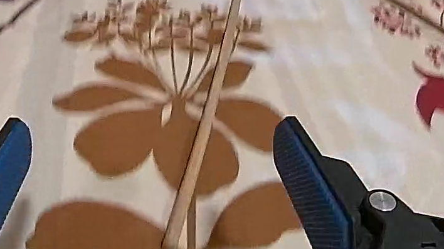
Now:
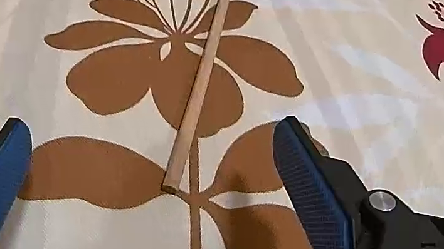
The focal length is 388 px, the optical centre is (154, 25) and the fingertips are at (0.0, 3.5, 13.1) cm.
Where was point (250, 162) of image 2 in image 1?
[243, 220]
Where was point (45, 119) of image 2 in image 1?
[54, 180]
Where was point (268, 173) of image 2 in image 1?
[260, 230]
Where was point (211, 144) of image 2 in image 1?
[207, 205]
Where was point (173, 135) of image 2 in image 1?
[173, 197]
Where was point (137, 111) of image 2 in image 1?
[139, 174]
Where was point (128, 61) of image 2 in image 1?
[131, 125]
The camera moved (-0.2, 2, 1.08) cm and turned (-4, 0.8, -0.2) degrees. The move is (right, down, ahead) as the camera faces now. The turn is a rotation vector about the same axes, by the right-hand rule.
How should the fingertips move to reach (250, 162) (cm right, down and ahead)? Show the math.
In image 1: (243, 220)
Lens distortion: too large to triangulate
Depth ≈ 14.8 cm
Right of the camera ≈ 3.9 cm
Down from the camera ≈ 5.6 cm
From the fingertips = (right, down, depth) - fingertips = (3.9, 5.6, 14.8) - (0.0, 3.5, 13.1) = (3.9, 2.1, 1.7) cm
Between the fingers? no
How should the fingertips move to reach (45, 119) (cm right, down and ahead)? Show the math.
In image 1: (54, 180)
Lens distortion: too large to triangulate
Depth ≈ 15.5 cm
Right of the camera ≈ -4.6 cm
Down from the camera ≈ 4.0 cm
From the fingertips = (right, down, depth) - fingertips = (-4.6, 4.0, 15.5) - (0.0, 3.5, 13.1) = (-4.6, 0.5, 2.4) cm
Between the fingers? no
